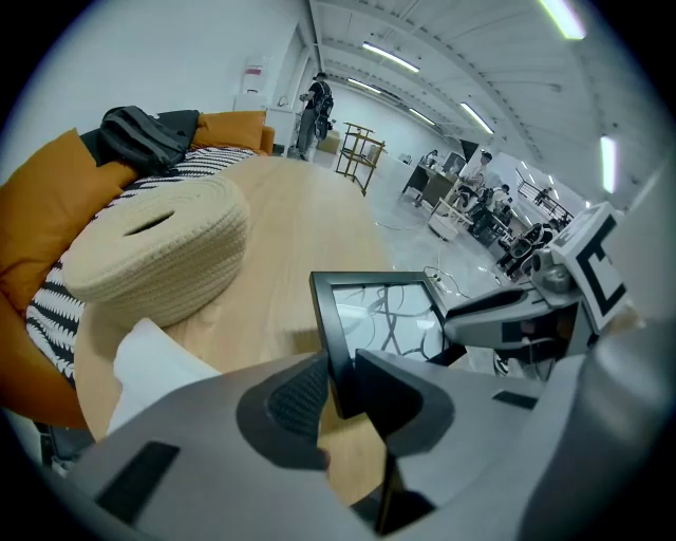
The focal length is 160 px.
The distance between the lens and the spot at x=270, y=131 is 0.91 meters.
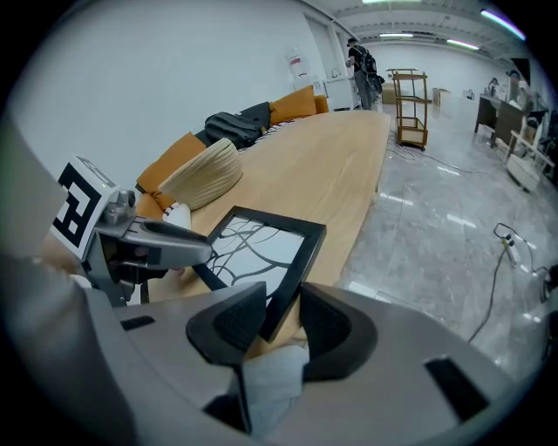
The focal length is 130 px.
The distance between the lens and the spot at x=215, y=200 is 0.28 meters.
